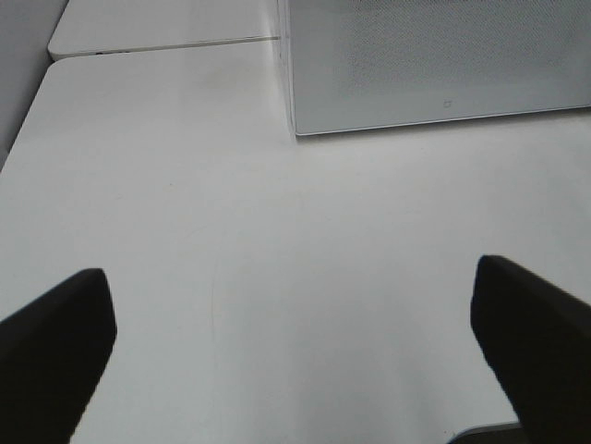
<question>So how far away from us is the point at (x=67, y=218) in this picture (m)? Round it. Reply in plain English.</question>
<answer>The z-distance from the camera to the point at (x=67, y=218) is 0.49 m.</answer>
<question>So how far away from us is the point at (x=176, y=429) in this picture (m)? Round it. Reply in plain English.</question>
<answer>The z-distance from the camera to the point at (x=176, y=429) is 0.34 m.</answer>
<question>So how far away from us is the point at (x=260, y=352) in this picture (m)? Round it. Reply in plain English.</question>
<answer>The z-distance from the camera to the point at (x=260, y=352) is 0.37 m.</answer>
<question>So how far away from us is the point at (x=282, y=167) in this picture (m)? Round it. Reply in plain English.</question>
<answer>The z-distance from the camera to the point at (x=282, y=167) is 0.52 m.</answer>
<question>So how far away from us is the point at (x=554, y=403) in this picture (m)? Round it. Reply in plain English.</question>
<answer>The z-distance from the camera to the point at (x=554, y=403) is 0.09 m.</answer>
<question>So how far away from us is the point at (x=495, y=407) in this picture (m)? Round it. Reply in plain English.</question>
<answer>The z-distance from the camera to the point at (x=495, y=407) is 0.34 m.</answer>
